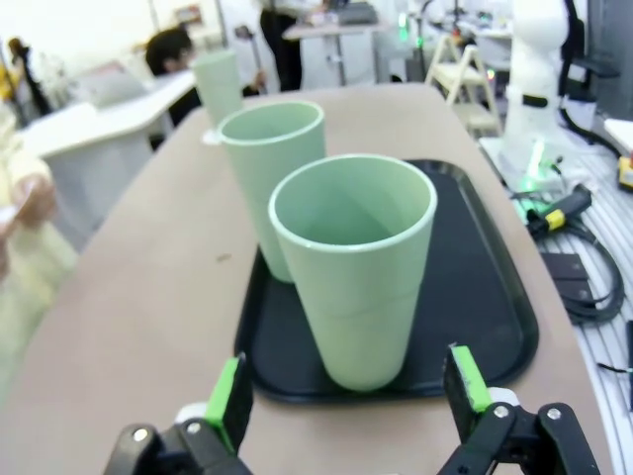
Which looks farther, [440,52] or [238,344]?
[440,52]

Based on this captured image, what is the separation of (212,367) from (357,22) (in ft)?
6.745

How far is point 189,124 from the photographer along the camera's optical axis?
2.537 feet

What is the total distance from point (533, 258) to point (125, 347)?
43.9 cm

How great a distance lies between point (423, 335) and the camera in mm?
293

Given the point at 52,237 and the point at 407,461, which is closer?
the point at 407,461

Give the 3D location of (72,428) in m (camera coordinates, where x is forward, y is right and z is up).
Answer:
(0.252, -0.230, -0.175)

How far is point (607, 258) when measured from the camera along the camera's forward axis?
19.41 inches

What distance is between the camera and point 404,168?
205 millimetres

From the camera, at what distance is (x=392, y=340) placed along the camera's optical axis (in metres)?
0.218

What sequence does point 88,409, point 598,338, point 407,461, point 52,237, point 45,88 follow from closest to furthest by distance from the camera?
point 407,461 → point 88,409 → point 598,338 → point 52,237 → point 45,88

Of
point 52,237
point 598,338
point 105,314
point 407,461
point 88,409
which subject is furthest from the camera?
point 52,237

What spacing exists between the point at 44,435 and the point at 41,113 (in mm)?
4460

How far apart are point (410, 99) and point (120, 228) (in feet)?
2.022

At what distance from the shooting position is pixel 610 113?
2447mm

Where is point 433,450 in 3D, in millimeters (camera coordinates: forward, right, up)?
(221, 84, -149)

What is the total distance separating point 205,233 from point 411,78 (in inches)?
80.51

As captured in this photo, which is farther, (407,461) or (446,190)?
(446,190)

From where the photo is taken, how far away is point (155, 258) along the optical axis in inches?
16.64

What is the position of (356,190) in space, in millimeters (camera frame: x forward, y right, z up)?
(230, 26, 34)

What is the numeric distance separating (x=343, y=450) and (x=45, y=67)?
5.457 metres

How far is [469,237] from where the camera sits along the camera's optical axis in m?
0.375

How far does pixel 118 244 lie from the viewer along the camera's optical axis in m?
0.458
